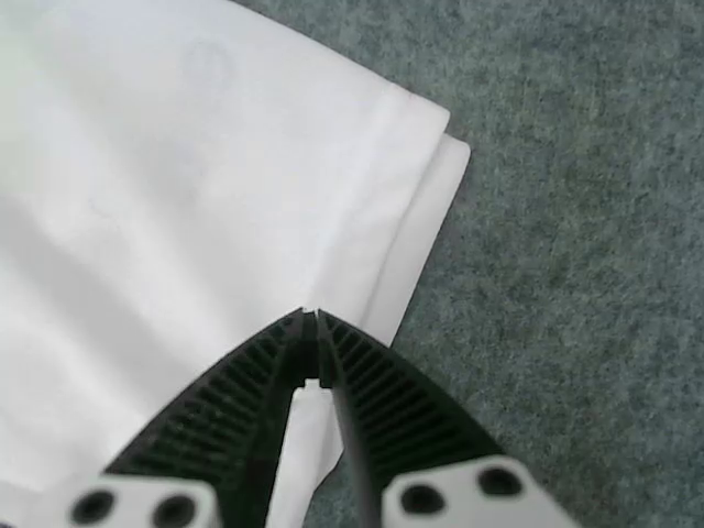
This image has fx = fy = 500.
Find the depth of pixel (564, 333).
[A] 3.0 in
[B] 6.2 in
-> B
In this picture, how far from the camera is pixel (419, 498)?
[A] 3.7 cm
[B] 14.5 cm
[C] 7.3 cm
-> C
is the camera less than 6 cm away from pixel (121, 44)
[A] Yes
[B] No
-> B
